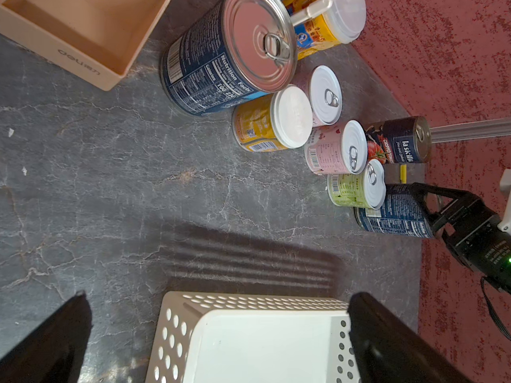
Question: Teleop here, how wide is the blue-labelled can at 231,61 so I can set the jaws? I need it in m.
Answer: ~0.080 m

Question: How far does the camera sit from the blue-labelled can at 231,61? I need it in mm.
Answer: ~201 mm

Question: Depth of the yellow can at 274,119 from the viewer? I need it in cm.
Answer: ~28.4 cm

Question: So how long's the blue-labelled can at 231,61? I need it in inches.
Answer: ~5.1 in

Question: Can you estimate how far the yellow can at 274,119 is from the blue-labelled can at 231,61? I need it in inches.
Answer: ~4.0 in

